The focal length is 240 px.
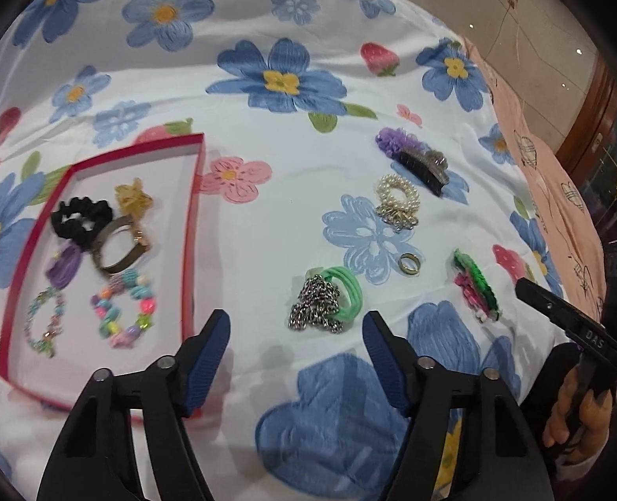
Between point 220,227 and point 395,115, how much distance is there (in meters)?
0.473

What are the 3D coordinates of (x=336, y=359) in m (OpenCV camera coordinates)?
(0.017, 0.065, 0.135)

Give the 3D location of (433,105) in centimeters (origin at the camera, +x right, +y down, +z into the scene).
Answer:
(33.9, -38.2, 50.0)

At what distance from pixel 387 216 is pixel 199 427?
255 millimetres

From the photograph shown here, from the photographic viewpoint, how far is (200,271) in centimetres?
17.4

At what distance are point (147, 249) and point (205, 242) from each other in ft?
0.169

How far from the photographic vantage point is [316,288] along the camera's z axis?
0.572ft

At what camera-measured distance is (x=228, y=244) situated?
7.68 inches

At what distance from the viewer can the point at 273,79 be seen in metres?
0.392

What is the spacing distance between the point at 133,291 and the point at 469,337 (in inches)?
11.37

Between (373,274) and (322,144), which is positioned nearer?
(373,274)

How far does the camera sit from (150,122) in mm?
273

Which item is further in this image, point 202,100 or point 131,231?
point 202,100

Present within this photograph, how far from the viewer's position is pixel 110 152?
215 millimetres

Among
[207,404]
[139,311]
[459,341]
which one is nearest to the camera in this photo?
[207,404]

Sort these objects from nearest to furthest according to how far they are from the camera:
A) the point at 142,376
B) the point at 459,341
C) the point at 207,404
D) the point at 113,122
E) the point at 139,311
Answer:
the point at 142,376
the point at 207,404
the point at 139,311
the point at 459,341
the point at 113,122

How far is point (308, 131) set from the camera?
12.55 inches

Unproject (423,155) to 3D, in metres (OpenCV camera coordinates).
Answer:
(0.178, -0.145, 0.324)

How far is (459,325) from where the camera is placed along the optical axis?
0.185 m

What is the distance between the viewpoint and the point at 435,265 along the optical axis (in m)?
0.230

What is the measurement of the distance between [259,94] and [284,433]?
1.503ft

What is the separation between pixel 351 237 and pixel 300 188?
0.076m

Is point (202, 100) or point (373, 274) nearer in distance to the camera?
point (373, 274)
